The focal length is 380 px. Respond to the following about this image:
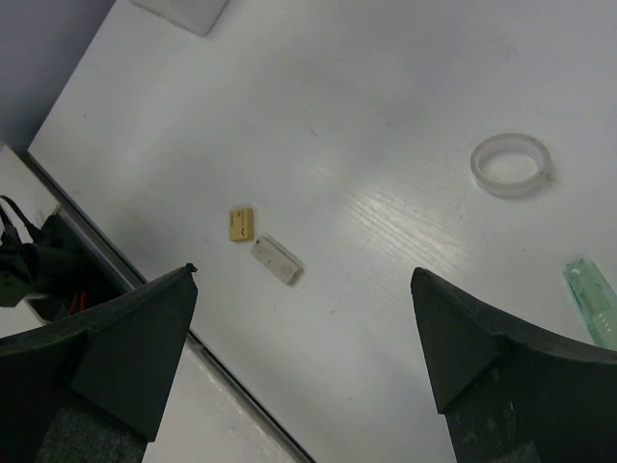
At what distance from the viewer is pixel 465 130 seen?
320mm

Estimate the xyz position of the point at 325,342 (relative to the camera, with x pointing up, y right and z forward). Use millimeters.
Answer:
(-100, 7, 333)

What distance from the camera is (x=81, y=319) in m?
0.092

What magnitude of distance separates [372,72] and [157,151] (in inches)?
10.88

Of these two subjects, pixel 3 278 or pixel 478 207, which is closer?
pixel 478 207

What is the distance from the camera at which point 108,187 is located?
0.492 m

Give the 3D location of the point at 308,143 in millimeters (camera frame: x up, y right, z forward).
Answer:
(86, -8, 380)

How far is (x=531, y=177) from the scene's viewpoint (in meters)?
0.284

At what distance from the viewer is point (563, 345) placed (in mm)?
74

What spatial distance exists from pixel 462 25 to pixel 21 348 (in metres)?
0.388

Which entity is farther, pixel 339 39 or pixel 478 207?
pixel 339 39

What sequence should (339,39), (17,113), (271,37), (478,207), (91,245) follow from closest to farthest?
(478,207) < (339,39) < (271,37) < (91,245) < (17,113)

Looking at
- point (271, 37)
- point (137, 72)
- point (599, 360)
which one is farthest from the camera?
point (137, 72)

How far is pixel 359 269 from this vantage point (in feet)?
1.095

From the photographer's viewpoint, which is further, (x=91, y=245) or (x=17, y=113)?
(x=17, y=113)

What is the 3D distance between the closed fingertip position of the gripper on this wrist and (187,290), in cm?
4.3

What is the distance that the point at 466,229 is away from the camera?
0.998 feet

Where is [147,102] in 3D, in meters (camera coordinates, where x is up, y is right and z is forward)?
(0.165, -0.222, 0.493)

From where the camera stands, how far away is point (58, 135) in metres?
0.561

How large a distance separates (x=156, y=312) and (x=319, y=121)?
302 mm

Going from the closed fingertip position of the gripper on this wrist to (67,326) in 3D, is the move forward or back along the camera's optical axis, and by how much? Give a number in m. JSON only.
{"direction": "back", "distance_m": 0.062}

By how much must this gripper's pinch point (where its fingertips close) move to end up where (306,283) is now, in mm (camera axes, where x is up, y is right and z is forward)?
(-31, -4, 203)

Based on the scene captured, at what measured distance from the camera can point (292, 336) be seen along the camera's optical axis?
1.138 feet

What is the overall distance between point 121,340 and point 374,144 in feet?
0.972

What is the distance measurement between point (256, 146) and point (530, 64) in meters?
0.264

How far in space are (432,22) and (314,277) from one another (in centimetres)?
26.3

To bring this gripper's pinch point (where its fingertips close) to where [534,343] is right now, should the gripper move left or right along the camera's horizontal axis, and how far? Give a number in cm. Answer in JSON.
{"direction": "right", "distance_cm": 4.9}
